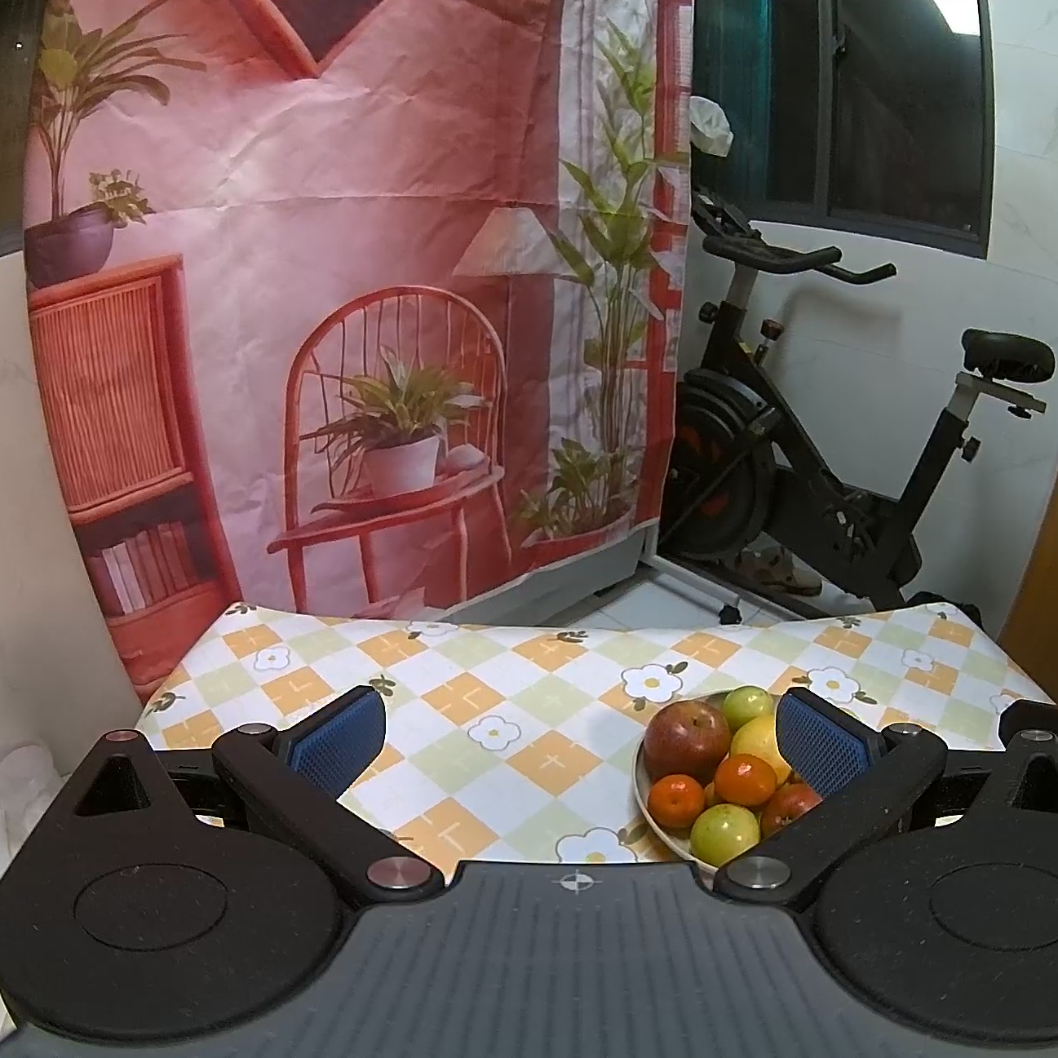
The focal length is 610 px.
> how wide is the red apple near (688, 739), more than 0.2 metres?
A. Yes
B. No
B.
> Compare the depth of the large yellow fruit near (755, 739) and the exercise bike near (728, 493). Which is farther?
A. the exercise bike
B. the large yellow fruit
A.
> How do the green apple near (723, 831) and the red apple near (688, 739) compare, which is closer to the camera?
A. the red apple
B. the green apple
B.
